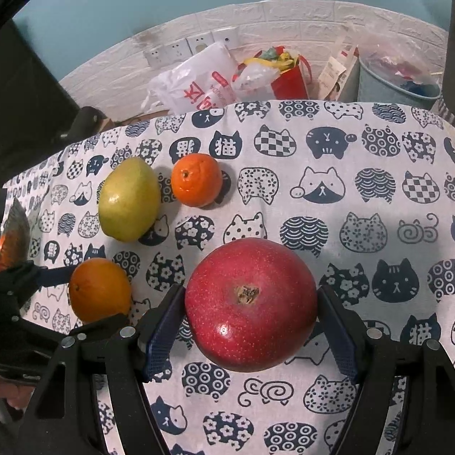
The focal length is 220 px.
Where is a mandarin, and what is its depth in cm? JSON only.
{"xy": [197, 180], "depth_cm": 17.2}
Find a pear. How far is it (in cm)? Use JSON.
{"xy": [129, 199], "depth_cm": 16.8}
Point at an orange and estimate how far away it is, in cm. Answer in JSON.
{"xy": [100, 289], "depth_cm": 14.8}
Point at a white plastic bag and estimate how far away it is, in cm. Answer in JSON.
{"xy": [195, 86], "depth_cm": 52.6}
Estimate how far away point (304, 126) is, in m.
0.197
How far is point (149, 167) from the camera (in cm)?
19.3
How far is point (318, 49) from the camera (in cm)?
47.2
